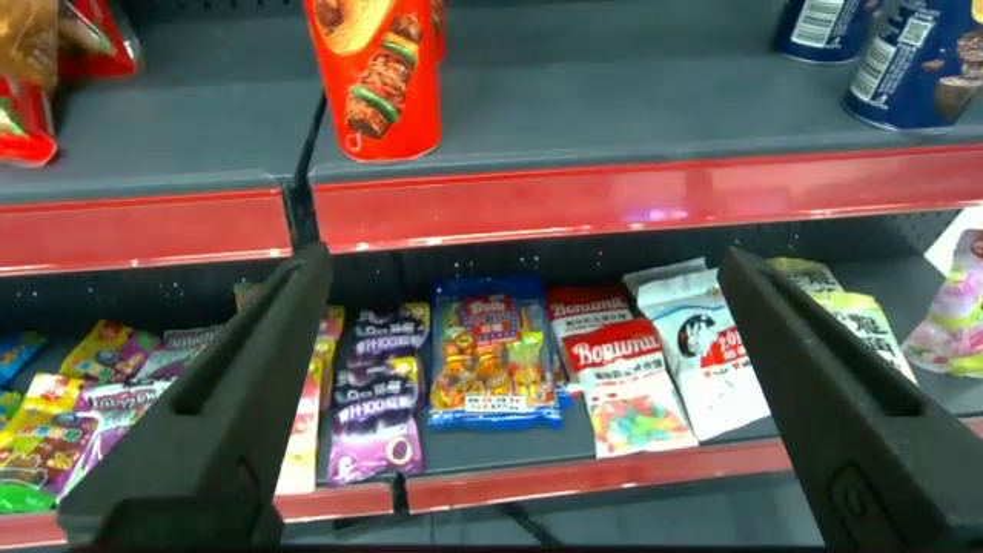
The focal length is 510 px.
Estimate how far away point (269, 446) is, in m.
0.091
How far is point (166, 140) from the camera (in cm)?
32.5
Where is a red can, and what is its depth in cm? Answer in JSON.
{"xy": [374, 36], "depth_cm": 24.2}
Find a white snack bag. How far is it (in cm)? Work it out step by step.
Location: (681, 300)
Endpoints: (673, 278), (731, 429)
Span in pixels = √((731 − 673)² + (429 − 278)²) = 162 px
Real span ≈ 20.8 cm
Distance = focal length × real span ÷ span in pixels = 510 × 20.8 ÷ 162 = 65.5 cm
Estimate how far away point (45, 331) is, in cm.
73.9
